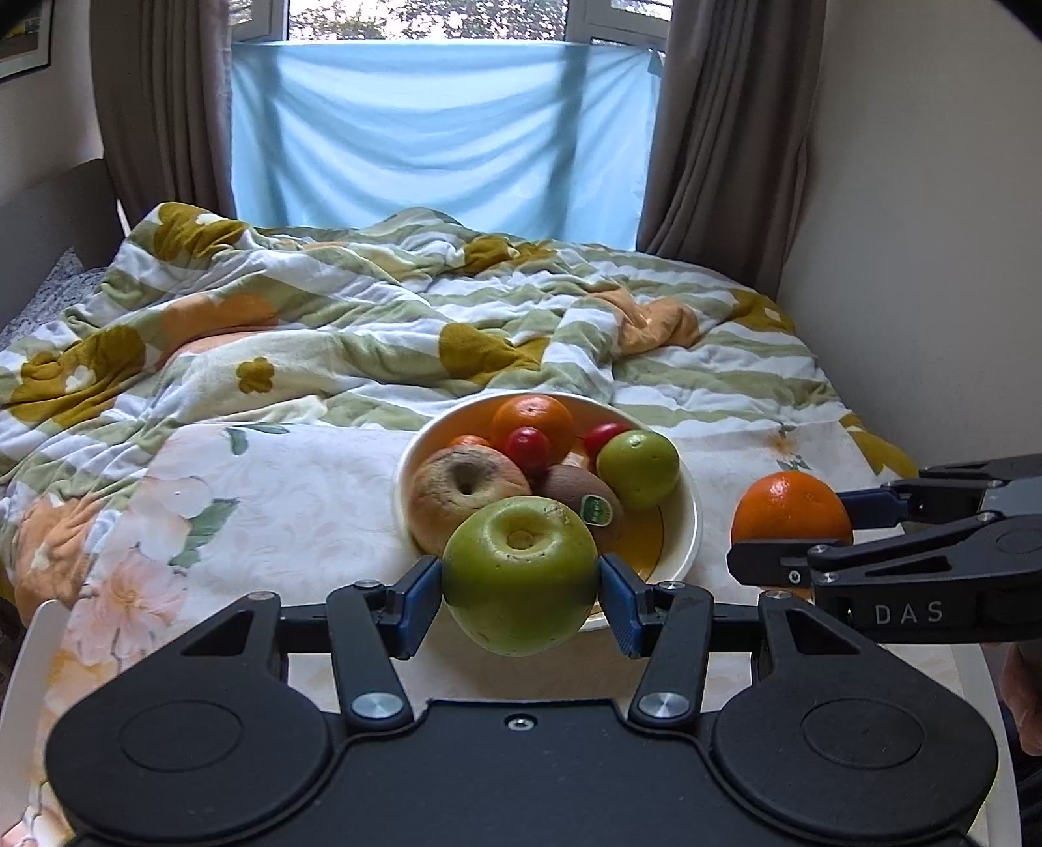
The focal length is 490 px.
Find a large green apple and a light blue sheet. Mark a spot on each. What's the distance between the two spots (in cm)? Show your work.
Large green apple: at (521, 574), depth ~ 12.9 cm
Light blue sheet: at (443, 131), depth ~ 119.3 cm
Difference across the image ~ 101.5 cm
Depth difference = 119.3 - 12.9 = 106.4 cm
Total distance = sqrt(difference across the image**2 + depth difference**2) = sqrt(101.5**2 + 106.4**2) = 147.0 cm
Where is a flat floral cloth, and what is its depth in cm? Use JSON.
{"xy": [294, 509], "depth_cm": 31.4}
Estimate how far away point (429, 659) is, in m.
0.249
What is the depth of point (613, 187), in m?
1.343
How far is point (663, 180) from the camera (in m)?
1.190
